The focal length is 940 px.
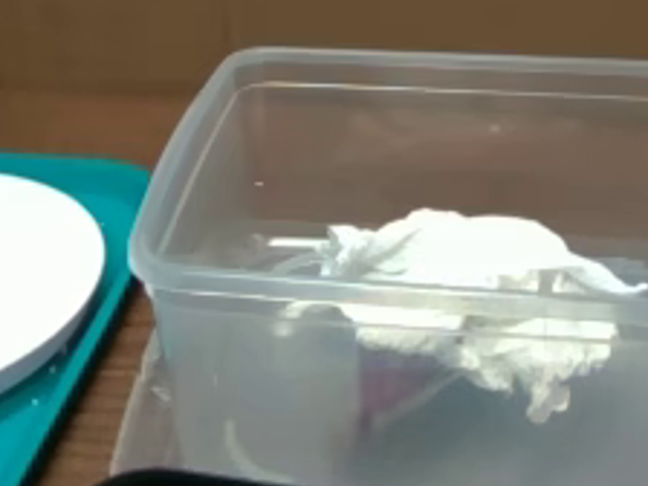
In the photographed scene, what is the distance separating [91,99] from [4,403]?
1.009ft

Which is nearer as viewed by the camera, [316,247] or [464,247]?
[464,247]

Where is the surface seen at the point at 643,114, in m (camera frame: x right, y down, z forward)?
(0.142, -0.057, 0.412)

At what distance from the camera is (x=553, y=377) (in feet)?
0.914

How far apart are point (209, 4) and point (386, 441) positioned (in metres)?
0.389

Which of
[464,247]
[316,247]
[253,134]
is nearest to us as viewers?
[464,247]

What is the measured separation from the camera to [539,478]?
0.299m

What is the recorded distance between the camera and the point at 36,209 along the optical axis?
46.6 cm

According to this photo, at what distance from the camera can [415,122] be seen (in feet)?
1.386

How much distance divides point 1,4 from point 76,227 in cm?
25.8

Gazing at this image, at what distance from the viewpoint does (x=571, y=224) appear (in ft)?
1.464

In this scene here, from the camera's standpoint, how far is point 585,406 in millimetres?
283

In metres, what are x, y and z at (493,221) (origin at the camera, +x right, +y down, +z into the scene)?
(0.069, -0.009, 0.385)

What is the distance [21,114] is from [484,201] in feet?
1.086

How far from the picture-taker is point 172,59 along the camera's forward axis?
631 millimetres

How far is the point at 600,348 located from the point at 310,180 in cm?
19.6

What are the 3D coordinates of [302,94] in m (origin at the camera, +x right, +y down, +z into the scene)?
(-0.010, -0.067, 0.417)

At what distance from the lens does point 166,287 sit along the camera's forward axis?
10.81 inches

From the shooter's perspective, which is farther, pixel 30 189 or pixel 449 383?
pixel 30 189

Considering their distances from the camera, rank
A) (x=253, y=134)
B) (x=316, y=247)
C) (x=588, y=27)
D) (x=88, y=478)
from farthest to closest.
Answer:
(x=588, y=27) > (x=316, y=247) > (x=253, y=134) > (x=88, y=478)

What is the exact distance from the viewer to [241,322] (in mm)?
278

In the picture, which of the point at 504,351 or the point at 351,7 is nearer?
the point at 504,351

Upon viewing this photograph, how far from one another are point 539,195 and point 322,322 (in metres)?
0.197
